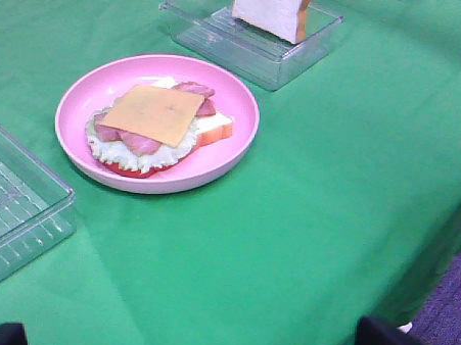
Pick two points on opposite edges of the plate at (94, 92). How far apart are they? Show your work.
Physical size ≈ 20.7 cm
Edges: (55, 124), (258, 124)
Size in pixels = 258 - 55 = 203 px
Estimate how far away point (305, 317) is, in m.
0.407
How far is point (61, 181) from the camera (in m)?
0.436
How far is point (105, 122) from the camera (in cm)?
51.0
